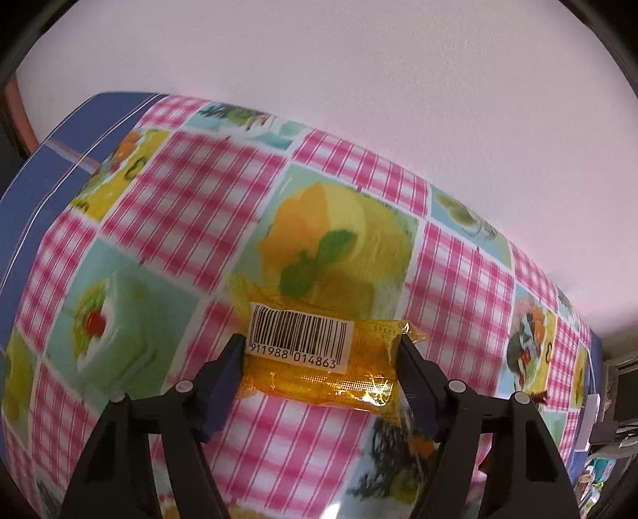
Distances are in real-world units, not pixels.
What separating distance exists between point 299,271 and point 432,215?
5.03 inches

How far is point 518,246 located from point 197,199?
1.088 feet

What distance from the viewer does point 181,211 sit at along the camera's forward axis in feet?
0.530

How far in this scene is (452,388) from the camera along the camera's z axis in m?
0.064

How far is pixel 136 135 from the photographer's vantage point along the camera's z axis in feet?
0.586

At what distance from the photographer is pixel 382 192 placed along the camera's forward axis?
19.2 centimetres

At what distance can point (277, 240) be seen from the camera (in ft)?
0.544

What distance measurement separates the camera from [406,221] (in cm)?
18.7

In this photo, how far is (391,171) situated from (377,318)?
133 mm

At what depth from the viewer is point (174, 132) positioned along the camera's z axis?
18.2 centimetres

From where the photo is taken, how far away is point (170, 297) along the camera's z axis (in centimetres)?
14.0

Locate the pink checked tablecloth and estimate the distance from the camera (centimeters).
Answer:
(191, 208), 16.4 centimeters

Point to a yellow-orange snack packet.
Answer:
(339, 379)

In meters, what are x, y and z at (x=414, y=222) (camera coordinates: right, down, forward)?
(0.080, -0.042, 0.188)

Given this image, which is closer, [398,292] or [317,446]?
[317,446]

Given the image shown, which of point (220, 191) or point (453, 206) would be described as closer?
point (220, 191)

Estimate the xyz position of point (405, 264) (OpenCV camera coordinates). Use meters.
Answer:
(0.066, -0.007, 0.177)

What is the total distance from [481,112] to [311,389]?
0.221m

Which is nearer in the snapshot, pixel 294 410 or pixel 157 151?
pixel 294 410
